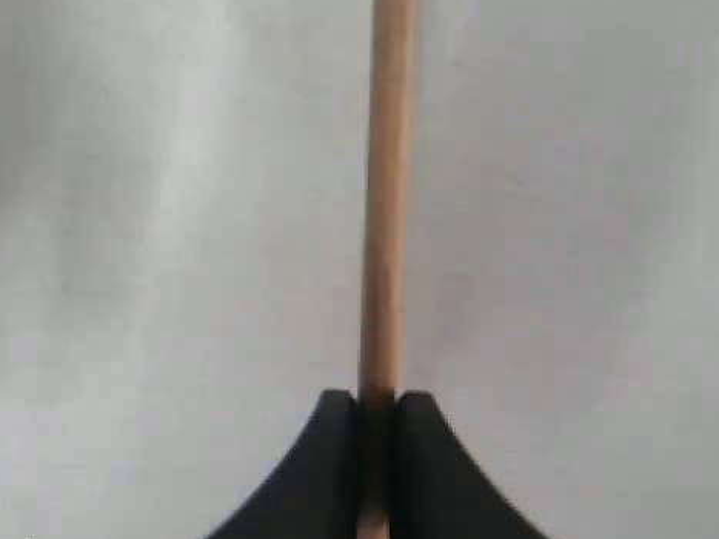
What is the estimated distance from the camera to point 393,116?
0.141 metres

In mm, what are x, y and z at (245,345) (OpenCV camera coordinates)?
(-23, 15, 152)

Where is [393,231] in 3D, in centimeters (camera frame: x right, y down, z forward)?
(0.7, -0.7, 14.7)

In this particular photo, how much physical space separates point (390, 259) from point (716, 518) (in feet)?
0.309

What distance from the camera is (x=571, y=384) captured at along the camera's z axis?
0.159 meters

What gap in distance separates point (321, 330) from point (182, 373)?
29 millimetres

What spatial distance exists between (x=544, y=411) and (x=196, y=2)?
106 millimetres

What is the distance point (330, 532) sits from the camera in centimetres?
7.7

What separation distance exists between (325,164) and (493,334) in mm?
49

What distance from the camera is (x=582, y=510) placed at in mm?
167

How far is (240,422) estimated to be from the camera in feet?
0.514

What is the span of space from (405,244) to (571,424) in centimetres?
5.3

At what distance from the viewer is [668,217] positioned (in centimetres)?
15.0

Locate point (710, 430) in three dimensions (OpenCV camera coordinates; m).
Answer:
(0.075, 0.034, 0.164)

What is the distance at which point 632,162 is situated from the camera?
0.147 meters

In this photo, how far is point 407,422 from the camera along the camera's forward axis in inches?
4.11

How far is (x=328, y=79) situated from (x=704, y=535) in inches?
5.05

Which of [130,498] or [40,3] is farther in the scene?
[130,498]

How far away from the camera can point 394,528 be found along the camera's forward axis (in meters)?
0.101
